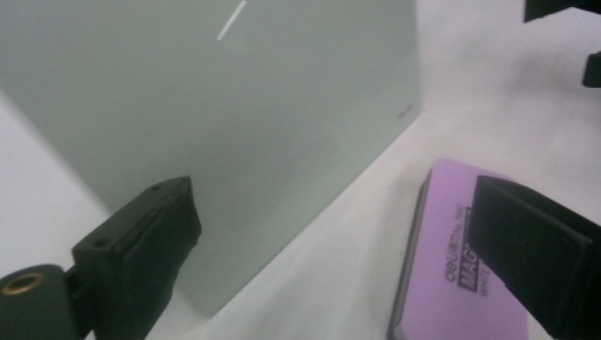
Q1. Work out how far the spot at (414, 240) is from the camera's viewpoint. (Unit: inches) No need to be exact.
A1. 6 in

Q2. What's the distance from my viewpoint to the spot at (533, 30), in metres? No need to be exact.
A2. 0.35 m

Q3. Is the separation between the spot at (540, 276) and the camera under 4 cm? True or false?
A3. False

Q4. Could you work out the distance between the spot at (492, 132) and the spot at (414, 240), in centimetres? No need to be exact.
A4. 14 cm

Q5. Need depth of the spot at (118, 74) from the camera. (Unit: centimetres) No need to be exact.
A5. 10 cm

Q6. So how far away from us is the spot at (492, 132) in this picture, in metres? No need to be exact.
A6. 0.24 m

